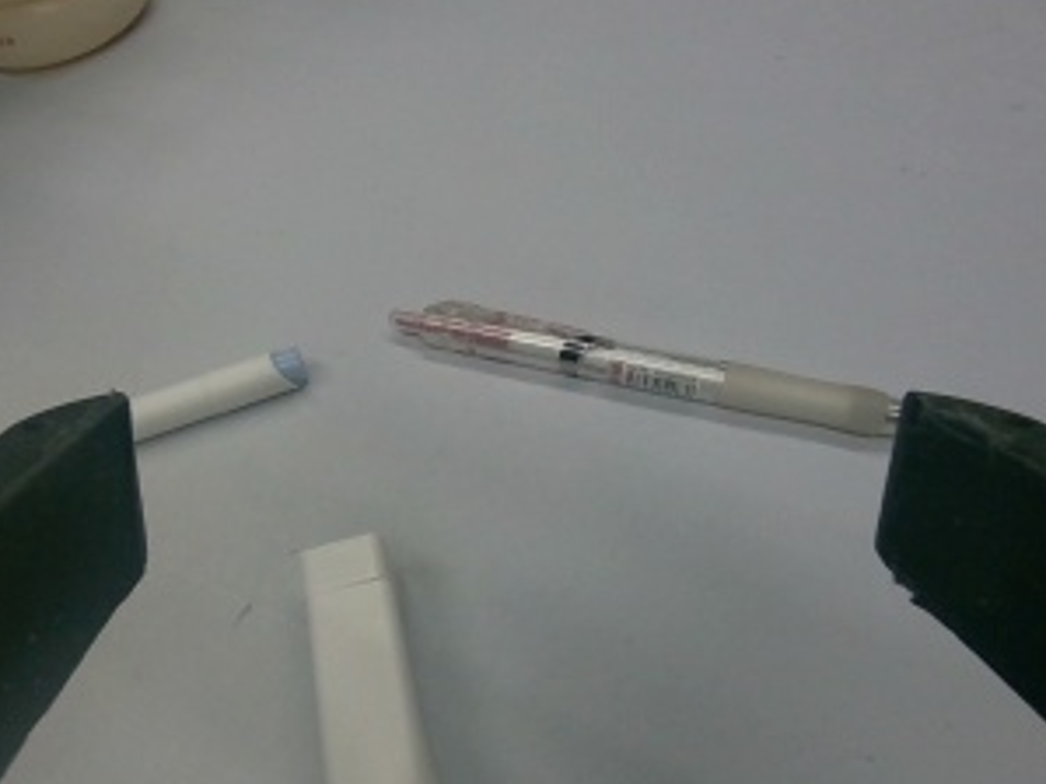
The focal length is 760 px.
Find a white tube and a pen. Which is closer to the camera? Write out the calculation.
White tube: at (358, 726), depth: about 14.5 cm
Pen: at (467, 327), depth: about 21.9 cm
Depths: 14.5 < 21.9
Closer: white tube
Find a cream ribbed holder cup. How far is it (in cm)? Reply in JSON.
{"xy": [36, 5], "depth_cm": 35.1}
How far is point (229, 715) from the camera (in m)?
0.170
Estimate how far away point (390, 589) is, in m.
0.163
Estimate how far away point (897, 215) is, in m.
0.232
